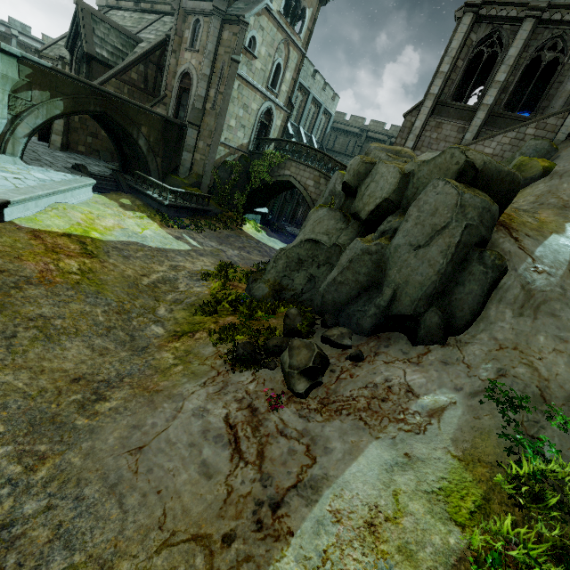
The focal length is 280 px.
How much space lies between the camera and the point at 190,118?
68.1ft

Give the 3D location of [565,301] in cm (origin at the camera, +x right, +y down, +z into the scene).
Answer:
(642, 38, 651)

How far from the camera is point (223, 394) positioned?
6.24 m

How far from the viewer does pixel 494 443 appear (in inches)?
186

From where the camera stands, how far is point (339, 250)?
10.0 m

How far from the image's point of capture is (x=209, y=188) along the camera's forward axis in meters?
22.0

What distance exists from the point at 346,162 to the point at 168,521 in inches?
1583

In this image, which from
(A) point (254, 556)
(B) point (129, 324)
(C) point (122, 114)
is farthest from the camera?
(C) point (122, 114)

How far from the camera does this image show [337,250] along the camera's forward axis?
10164 mm

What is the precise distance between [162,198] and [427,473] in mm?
19803

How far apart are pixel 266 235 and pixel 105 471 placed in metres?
22.9

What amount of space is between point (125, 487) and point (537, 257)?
33.7ft

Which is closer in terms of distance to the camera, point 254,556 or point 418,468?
point 254,556

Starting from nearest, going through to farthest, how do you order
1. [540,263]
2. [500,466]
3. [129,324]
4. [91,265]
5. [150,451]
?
[500,466] → [150,451] → [540,263] → [129,324] → [91,265]

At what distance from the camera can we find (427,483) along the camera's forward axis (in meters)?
4.36

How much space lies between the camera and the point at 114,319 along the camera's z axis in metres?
8.49

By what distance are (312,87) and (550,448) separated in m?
35.5

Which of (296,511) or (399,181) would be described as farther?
(399,181)

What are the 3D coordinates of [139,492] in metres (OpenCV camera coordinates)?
(-2.26, 3.22, 4.43)

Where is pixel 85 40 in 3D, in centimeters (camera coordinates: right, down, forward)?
(-1473, -1801, 2100)

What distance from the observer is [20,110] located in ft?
45.8

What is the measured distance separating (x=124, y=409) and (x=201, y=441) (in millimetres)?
1850

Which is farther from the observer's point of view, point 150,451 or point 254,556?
point 150,451
